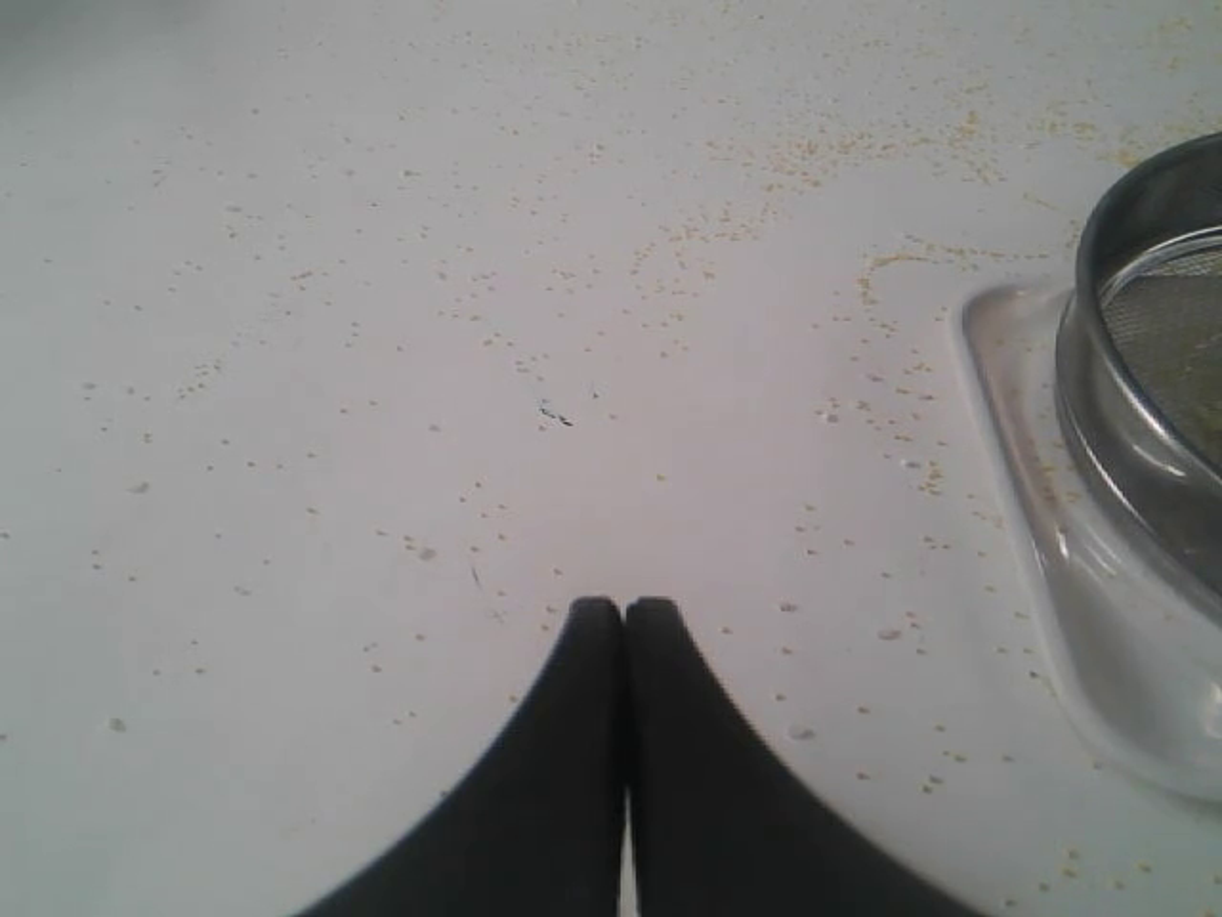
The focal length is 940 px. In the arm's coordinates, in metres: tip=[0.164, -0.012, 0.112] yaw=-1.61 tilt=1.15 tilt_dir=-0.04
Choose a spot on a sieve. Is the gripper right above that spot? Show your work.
Sieve: at (1138, 339)
Where the gripper would land: below the image
Offset right in the image ≈ 0.183 m
Offset up in the image ≈ 0.190 m
Image right, in the arm's axes = (cos(yaw), sin(yaw)) = (cos(-1.61), sin(-1.61)) = (-0.039, -0.999)
Image up, in the arm's axes = (-sin(yaw), cos(yaw)) = (0.999, -0.039)
Move = offset right * image right + offset up * image up = 0.183 * (-0.039, -0.999) + 0.190 * (0.999, -0.039) = (0.183, -0.190) m
New position = tip + move = (0.164, -0.012) + (0.183, -0.190) = (0.347, -0.202) m
Distance to move = sqrt(0.183^2 + (-0.190)^2) = 0.264 m
Lined up (within 0.02 m)? 0.264 >= 0.02, so no
